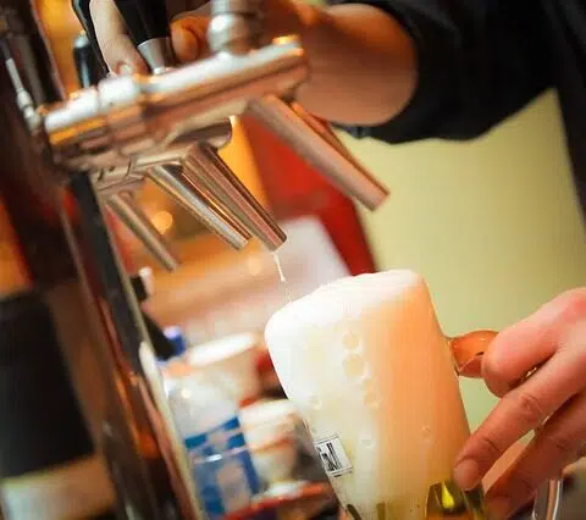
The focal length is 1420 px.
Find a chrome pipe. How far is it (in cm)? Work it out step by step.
Position in the image: (165, 104)
Edge pixels: (50, 143), (304, 60)
Size in the image = sqrt((304 - 50)^2 + (143 - 60)^2) = 267 px
True size ≈ 16.1 cm
Depth = focal length * true size / size in the image = 1420 * 16.1 / 267 = 85.6 cm
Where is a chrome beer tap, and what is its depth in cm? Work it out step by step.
Position in the image: (127, 189)
Edge pixels: (76, 40), (169, 270)
Size in the image = sqrt((169 - 76)^2 + (270 - 40)^2) = 248 px
True size ≈ 19.2 cm
Depth = focal length * true size / size in the image = 1420 * 19.2 / 248 = 109.9 cm
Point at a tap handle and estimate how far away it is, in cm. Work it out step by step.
Position in the image: (87, 62)
Edge pixels: (79, 34), (92, 86)
Size in the image = sqrt((92 - 79)^2 + (86 - 34)^2) = 54 px
True size ≈ 4.1 cm
Depth = focal length * true size / size in the image = 1420 * 4.1 / 54 = 107.8 cm
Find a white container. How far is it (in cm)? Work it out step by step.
Position in the image: (272, 438)
Edge pixels: (266, 402), (278, 481)
Size in the image = sqrt((278 - 266)^2 + (481 - 402)^2) = 80 px
True size ≈ 8.0 cm
Depth = focal length * true size / size in the image = 1420 * 8.0 / 80 = 142.0 cm
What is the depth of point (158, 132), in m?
0.857
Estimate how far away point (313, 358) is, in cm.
102.5
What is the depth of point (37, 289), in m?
0.869
